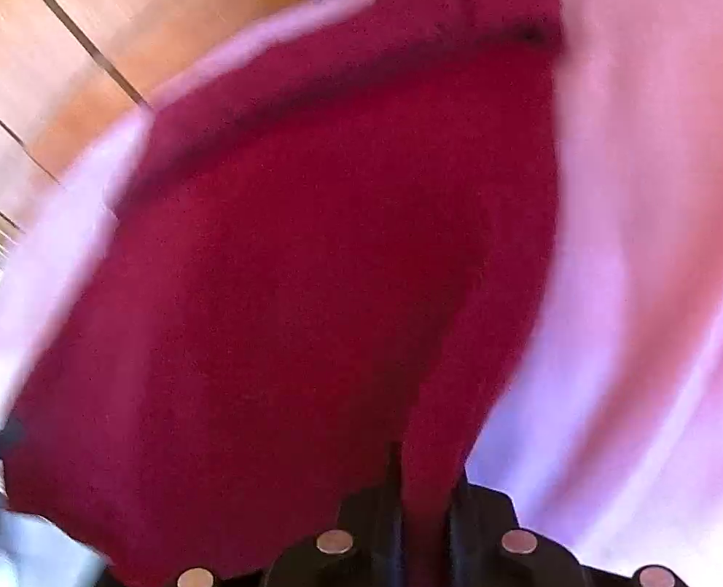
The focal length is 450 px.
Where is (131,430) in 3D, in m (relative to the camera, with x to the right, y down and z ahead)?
(-0.128, 0.070, 0.215)

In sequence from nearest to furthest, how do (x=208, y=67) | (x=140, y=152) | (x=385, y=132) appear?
(x=385, y=132) < (x=140, y=152) < (x=208, y=67)

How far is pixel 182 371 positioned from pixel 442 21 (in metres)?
0.273

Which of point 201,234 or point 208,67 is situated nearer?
point 201,234

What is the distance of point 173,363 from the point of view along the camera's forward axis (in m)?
0.220

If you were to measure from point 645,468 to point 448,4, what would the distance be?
316 mm

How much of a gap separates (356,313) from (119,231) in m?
0.296

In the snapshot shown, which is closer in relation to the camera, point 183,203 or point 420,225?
point 420,225

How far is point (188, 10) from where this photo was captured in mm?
504

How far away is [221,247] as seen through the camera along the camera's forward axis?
0.836 ft

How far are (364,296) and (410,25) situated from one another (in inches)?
8.69

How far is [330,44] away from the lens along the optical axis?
0.315m

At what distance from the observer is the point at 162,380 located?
219 millimetres

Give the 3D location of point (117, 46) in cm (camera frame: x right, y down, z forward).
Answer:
(-38.6, -39.0, 54.9)

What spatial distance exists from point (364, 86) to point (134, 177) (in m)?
0.256

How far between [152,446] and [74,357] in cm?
16.2

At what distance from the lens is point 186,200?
12.48 inches

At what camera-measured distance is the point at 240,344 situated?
200 millimetres

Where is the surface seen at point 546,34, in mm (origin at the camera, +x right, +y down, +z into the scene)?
(107, -165, 228)

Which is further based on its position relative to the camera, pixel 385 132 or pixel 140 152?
pixel 140 152

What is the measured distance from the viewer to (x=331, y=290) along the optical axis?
0.625 feet

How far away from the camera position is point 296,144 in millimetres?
274

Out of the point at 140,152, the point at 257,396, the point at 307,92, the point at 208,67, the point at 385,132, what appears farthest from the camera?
the point at 208,67
